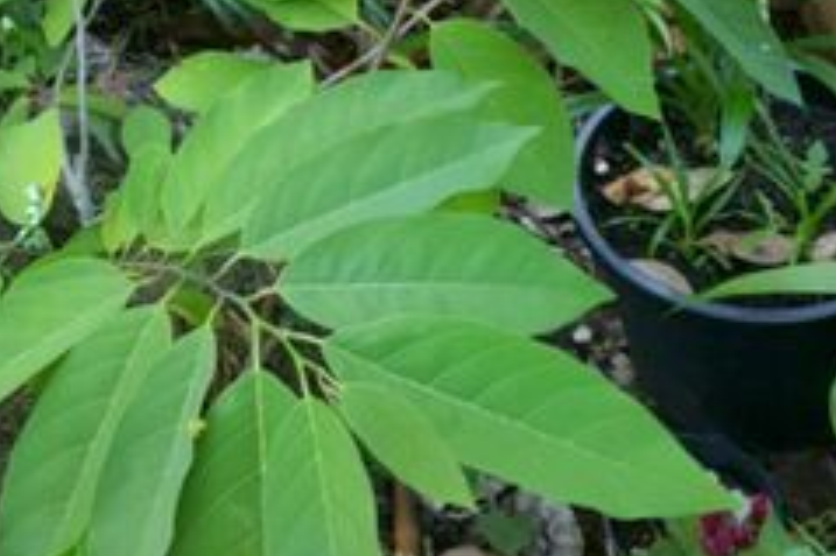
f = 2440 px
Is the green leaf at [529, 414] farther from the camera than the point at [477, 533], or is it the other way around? the point at [477, 533]
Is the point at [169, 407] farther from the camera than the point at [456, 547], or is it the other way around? the point at [456, 547]
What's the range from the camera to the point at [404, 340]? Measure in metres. 1.22 metres
